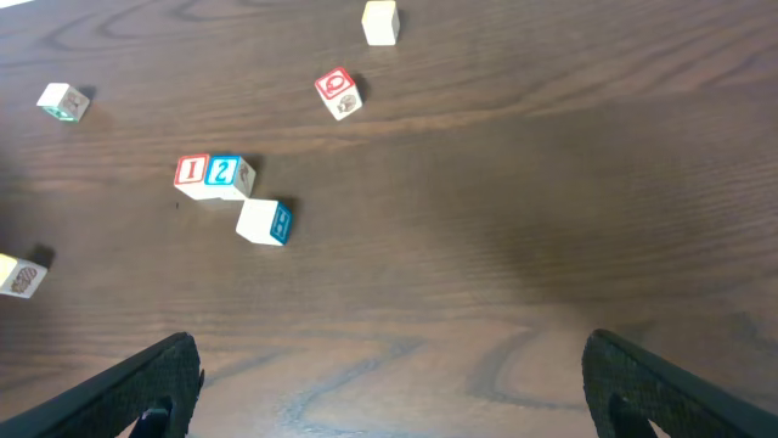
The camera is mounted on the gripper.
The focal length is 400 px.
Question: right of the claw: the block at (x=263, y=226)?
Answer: nope

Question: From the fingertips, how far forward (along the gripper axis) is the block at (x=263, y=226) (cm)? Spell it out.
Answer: twenty-one centimetres

